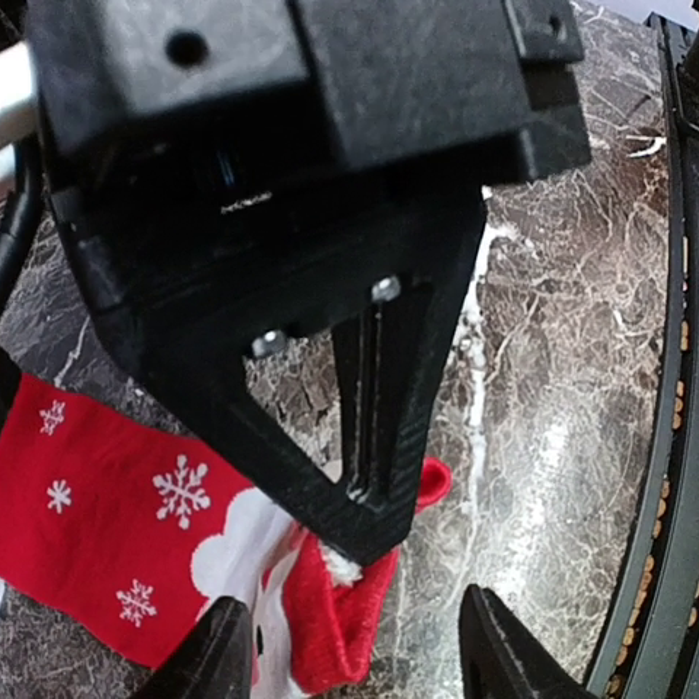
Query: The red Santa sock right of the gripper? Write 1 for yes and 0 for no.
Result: 0
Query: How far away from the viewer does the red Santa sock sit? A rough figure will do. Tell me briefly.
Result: Depth: 0.15 m.
